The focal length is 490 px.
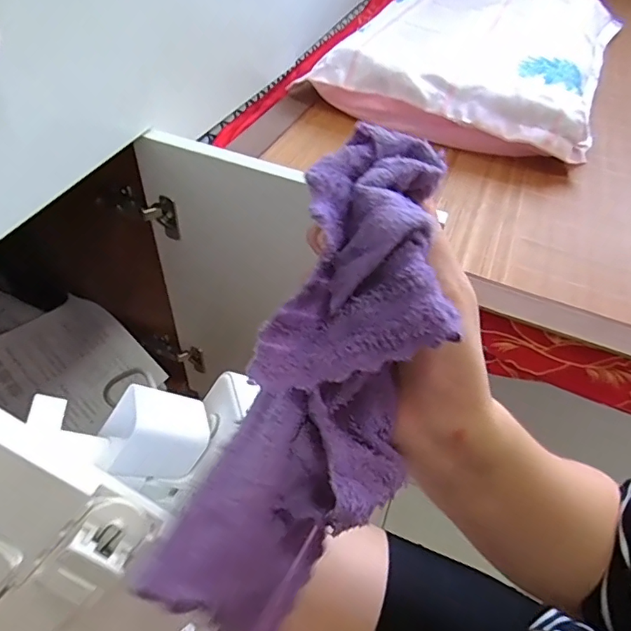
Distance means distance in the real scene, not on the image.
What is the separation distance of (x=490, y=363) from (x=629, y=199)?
12.95 inches

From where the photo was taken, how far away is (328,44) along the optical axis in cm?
89.5

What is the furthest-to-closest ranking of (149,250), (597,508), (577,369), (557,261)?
(149,250) → (557,261) → (577,369) → (597,508)

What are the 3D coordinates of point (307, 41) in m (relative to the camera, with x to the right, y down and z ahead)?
(-0.015, -0.476, 0.831)

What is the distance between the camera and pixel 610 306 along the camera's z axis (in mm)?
513

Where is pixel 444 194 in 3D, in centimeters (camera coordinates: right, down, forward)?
(16.5, -15.6, 61.6)

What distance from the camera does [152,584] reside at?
183 millimetres

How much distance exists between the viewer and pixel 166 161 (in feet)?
1.67

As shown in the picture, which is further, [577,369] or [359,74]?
[359,74]

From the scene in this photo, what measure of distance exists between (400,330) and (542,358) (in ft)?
1.29

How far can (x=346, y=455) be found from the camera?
0.666 feet

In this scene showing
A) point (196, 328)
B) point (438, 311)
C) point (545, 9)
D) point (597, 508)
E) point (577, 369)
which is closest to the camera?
point (438, 311)

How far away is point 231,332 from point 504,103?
0.49 m

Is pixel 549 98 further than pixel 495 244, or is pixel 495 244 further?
pixel 549 98

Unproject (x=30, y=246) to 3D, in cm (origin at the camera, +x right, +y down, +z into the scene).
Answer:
(-41.0, -10.1, 72.9)

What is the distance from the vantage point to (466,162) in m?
0.68

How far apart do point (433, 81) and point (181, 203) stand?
0.39 metres

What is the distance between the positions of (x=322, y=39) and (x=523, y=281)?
621mm

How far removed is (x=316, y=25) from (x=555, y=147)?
473mm

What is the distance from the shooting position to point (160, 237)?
23.56 inches

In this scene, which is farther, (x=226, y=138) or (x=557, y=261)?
(x=226, y=138)

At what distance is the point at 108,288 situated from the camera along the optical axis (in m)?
0.75

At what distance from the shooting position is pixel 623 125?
78.3cm
